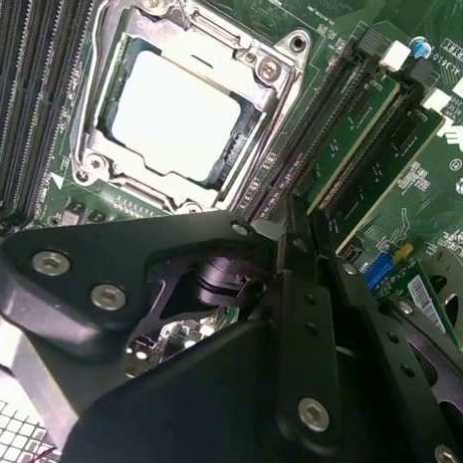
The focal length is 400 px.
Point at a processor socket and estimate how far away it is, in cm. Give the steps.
Location: (191, 95)
Endpoints: (90, 82), (279, 132)
Size in pixels = √((279 - 90)² + (132 - 82)²) = 196 px
Real size ≈ 7.7 cm
Depth = focal length × real size / size in pixels = 400 × 7.7 / 196 = 15.7 cm
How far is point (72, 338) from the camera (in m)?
0.069
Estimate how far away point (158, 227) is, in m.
0.100
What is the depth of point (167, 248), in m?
0.094
